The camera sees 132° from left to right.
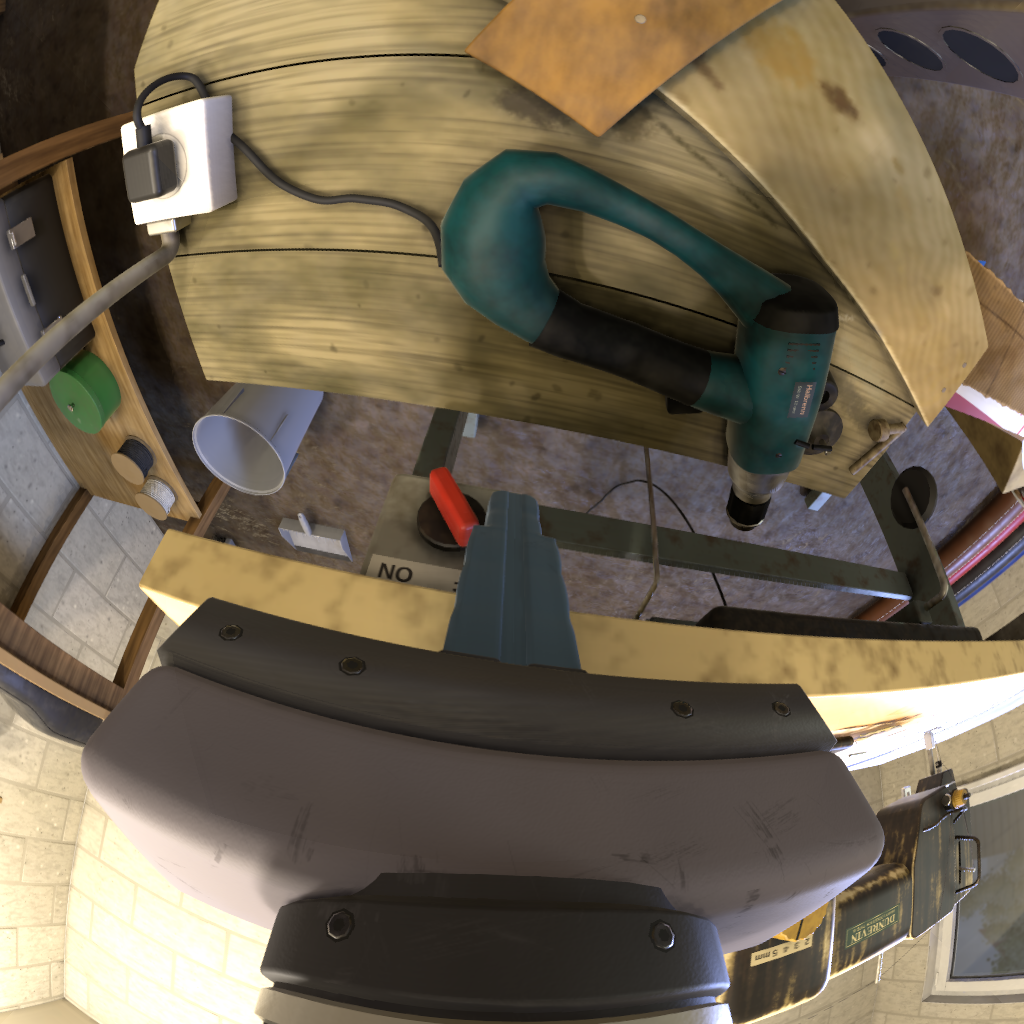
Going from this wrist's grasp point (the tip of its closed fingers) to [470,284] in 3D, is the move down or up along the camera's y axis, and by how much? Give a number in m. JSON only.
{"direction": "up", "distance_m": 0.128}

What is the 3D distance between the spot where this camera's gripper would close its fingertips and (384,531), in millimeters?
66

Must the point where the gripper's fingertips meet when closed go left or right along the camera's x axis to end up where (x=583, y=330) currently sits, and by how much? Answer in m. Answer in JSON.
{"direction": "right", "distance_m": 0.044}

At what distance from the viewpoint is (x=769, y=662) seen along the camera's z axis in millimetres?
186

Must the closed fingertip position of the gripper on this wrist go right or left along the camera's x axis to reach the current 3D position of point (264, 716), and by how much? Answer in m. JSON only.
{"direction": "left", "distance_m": 0.035}

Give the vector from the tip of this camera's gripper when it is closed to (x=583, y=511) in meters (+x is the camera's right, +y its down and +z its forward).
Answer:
(0.204, -0.004, 1.051)

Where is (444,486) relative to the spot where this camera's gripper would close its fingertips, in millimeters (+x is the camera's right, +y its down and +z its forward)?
(-32, -14, 4)

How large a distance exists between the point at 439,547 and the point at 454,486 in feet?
0.101

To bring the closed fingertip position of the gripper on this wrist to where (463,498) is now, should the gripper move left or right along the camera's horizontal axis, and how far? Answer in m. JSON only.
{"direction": "left", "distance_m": 0.022}

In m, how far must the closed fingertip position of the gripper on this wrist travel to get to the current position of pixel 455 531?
0.027

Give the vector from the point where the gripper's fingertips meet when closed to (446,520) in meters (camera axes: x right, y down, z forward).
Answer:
(-0.031, 0.002, 0.008)

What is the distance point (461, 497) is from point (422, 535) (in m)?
0.029

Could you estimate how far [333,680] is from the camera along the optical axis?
0.210 ft

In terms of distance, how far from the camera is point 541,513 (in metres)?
0.628

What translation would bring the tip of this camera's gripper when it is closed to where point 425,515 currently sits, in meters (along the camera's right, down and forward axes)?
(-0.043, 0.000, 0.014)

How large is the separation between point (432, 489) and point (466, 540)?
3.4cm

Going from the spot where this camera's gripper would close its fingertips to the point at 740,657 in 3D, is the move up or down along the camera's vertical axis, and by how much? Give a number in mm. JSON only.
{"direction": "down", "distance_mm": 67}

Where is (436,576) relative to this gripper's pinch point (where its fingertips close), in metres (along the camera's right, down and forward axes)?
(-0.035, 0.029, 0.001)

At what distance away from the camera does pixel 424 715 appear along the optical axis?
62 mm

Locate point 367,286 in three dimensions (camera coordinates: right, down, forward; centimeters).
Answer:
(-10.5, -16.4, 28.4)
